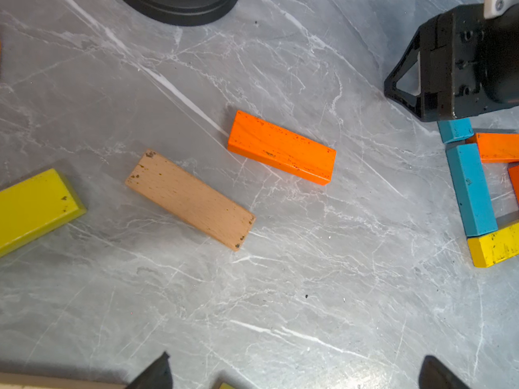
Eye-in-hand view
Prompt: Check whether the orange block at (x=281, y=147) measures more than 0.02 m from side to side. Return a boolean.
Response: True

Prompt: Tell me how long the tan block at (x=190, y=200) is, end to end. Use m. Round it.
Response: 0.09 m.

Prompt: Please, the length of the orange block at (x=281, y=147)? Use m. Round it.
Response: 0.09 m.

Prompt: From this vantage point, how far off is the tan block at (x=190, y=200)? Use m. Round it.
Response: 0.19 m.

